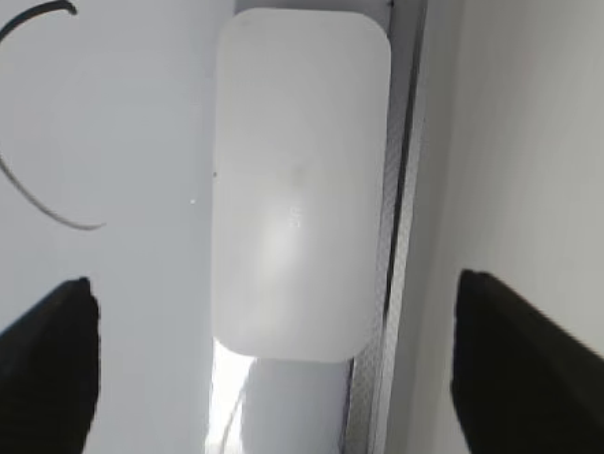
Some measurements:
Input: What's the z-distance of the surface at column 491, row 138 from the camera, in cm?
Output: 28.0 centimetres
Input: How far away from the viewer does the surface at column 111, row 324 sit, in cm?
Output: 30.1 centimetres
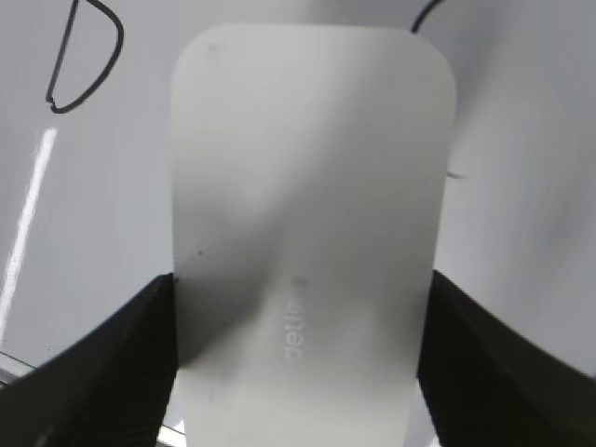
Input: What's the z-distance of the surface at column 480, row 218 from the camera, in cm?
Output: 23.4 centimetres
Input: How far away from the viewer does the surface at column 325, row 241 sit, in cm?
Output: 10.8 centimetres
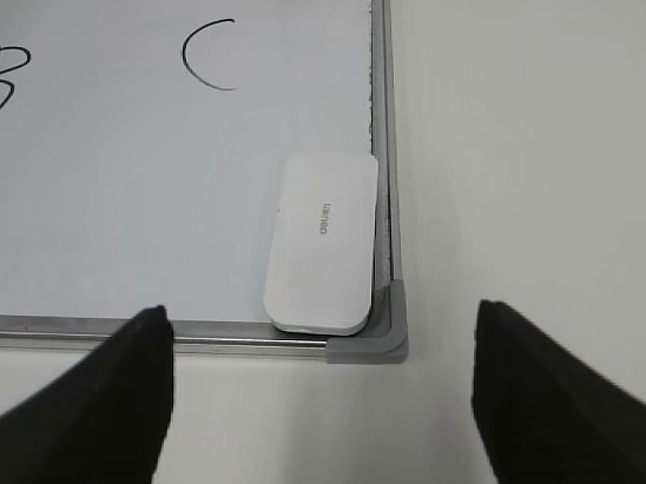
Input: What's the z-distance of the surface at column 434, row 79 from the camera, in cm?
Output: 45.3 centimetres
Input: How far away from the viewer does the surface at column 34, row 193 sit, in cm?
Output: 39.8 centimetres
